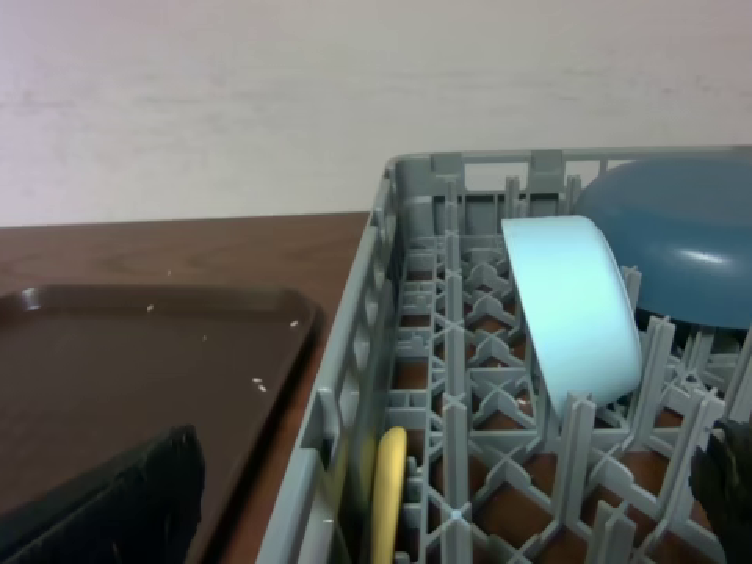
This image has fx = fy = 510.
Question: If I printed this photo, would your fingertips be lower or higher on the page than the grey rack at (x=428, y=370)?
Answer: lower

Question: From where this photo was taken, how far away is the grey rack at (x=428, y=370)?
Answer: 360 mm

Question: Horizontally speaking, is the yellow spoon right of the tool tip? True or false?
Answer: false

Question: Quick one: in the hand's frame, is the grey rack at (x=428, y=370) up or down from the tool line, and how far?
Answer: down: 137 mm

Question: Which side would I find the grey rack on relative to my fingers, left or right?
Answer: left

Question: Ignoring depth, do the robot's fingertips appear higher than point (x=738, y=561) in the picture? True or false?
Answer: true

